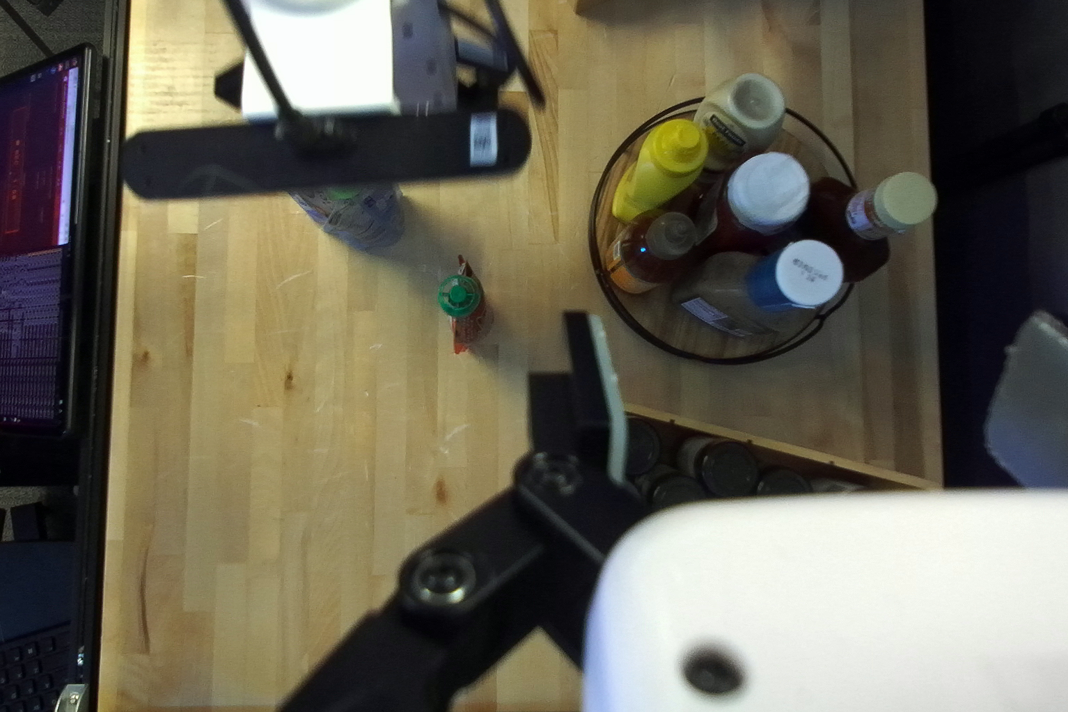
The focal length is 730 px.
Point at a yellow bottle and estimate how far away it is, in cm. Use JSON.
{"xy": [672, 152], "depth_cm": 52.1}
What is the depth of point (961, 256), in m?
0.891
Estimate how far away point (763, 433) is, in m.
0.675
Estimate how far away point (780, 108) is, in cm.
53.1
